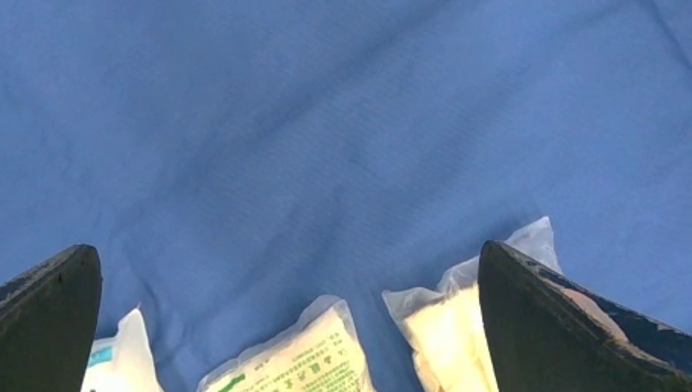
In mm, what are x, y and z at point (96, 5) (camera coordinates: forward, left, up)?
(330, 130, 100)

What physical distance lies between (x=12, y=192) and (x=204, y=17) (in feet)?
0.443

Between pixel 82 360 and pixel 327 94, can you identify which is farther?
pixel 327 94

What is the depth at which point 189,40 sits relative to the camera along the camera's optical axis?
33.5 centimetres

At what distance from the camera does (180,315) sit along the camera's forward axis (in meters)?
0.338

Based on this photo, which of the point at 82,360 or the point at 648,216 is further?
the point at 648,216

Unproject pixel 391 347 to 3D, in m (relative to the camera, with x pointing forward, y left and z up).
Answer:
(0.346, -0.023, -0.078)

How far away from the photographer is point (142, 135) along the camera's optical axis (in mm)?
334

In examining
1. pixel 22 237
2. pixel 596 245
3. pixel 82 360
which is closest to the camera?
pixel 82 360

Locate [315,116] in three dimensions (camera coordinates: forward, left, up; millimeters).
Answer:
(341, 17, 42)

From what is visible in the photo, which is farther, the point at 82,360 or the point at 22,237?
the point at 22,237

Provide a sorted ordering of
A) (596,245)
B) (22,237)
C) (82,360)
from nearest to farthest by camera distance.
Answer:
(82,360) < (22,237) < (596,245)

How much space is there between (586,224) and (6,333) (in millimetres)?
312

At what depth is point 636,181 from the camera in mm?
356

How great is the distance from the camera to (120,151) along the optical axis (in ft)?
1.092

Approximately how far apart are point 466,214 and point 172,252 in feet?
0.505

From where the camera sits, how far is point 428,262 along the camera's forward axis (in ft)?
1.140

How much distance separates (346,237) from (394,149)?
0.172 ft

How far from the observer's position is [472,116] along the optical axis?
34.8 cm

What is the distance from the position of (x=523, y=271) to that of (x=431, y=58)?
237 mm

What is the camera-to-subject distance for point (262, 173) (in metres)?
0.339

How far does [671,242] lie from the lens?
0.358m

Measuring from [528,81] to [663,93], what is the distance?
0.236 feet
